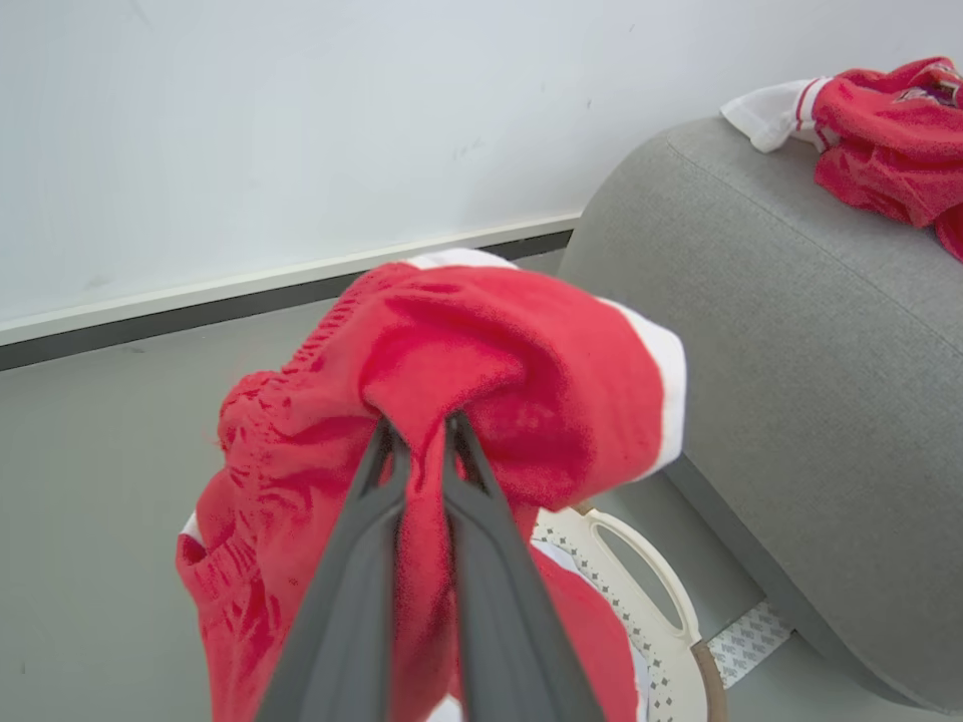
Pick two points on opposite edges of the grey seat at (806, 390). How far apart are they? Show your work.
Real size ≈ 46.5 cm
Endpoints: (806, 145), (806, 638)
Apparent size = 638 - 145 = 493 px
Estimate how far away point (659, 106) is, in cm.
75.8
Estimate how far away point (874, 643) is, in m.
0.381
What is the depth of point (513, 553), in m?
0.070
